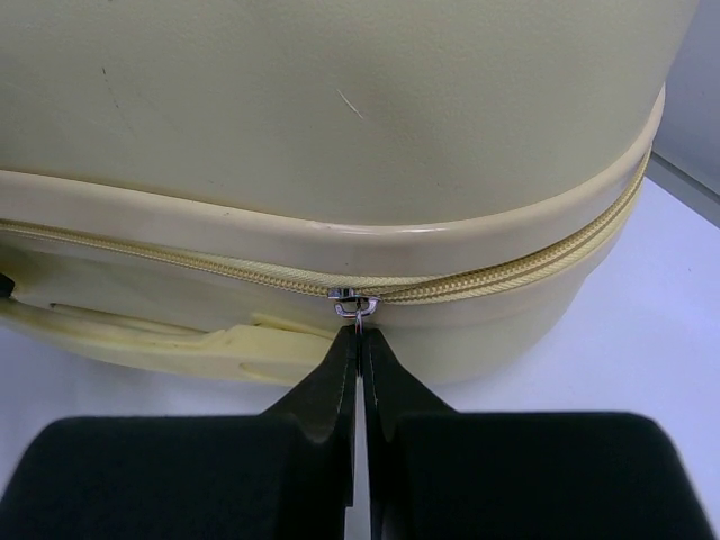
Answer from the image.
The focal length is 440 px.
How far back from the lens is the spot at pixel (336, 404)? Report lengths in cm. A rough figure will do. Tell me briefly.
Answer:
Approximately 8 cm.
Can you tell how much farther the camera is from the spot at pixel (510, 378) than from the spot at pixel (128, 443)? Report lengths in cm. A rough figure will do. Tell me briefly.
Answer:
Roughly 19 cm.
What is the distance between the spot at pixel (682, 212) and the spot at pixel (336, 404), measured point to point? Report lengths in cm. A rough figure will do. Tell me briefly.
Answer:
Roughly 29 cm.
What distance is the spot at pixel (113, 518) from the camera at? Report lengths in cm. A rough figure will do. Tell me briefly.
Answer:
Close to 3 cm.
